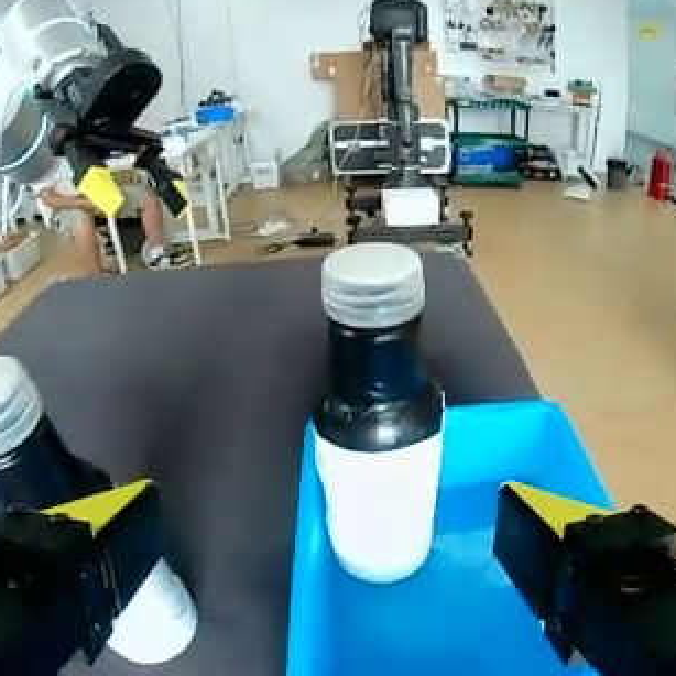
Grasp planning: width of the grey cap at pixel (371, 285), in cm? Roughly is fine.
4 cm.
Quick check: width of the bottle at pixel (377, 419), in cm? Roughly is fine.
6 cm.
